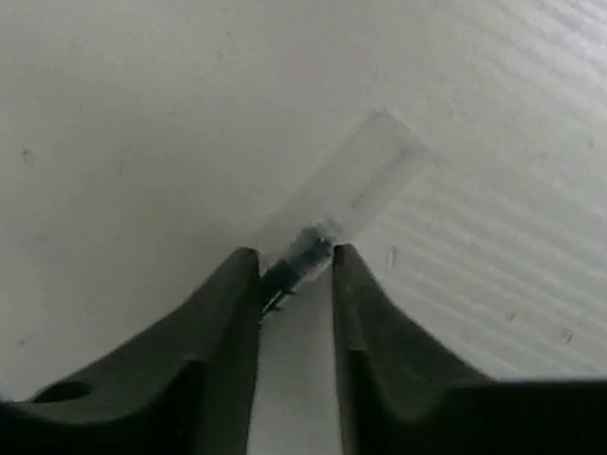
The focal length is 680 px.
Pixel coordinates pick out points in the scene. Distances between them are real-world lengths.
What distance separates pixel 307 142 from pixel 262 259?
0.03 m

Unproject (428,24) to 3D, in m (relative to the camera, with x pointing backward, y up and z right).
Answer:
(-0.144, 0.044, 0.027)

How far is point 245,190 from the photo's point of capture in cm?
15.5

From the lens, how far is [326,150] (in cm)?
15.1

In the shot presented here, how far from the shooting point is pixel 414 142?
0.487ft

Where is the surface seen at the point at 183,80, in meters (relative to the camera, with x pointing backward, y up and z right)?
(-0.152, 0.033, -0.027)

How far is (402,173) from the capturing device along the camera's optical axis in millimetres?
150

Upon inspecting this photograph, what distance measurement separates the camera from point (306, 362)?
0.16 m

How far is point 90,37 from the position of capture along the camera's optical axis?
152 mm

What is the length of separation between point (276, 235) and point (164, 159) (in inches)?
1.21

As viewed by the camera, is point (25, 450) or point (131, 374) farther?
point (131, 374)

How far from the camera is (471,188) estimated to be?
149 millimetres

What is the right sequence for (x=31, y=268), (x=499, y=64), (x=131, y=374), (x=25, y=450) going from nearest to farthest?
(x=25, y=450) → (x=131, y=374) → (x=499, y=64) → (x=31, y=268)

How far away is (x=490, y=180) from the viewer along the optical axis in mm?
148

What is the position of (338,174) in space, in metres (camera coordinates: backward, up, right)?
(-0.152, 0.012, 0.008)

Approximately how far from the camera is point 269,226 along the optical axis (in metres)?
0.15

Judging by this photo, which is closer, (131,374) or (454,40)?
(131,374)

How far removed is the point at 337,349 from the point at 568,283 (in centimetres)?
5.4

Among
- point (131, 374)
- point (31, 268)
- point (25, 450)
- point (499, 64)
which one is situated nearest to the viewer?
point (25, 450)

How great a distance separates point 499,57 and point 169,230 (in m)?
0.08

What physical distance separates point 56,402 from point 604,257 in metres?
0.12

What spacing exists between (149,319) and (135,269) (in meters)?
0.06
